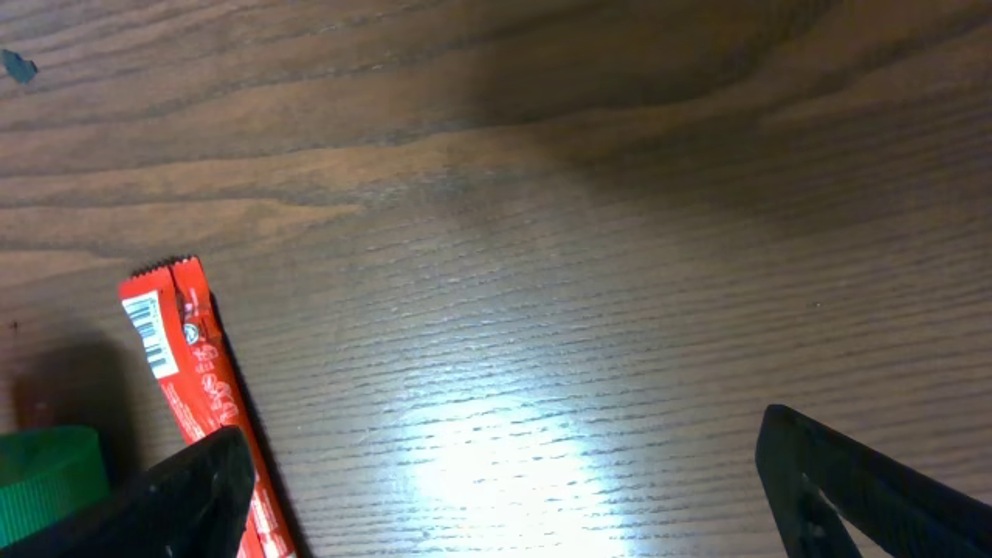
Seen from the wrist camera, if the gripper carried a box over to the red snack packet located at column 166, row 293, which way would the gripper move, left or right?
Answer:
left
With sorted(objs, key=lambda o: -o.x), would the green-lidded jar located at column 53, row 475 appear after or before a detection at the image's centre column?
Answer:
after
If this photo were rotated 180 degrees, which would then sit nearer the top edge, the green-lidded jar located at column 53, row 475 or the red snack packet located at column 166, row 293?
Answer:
the green-lidded jar
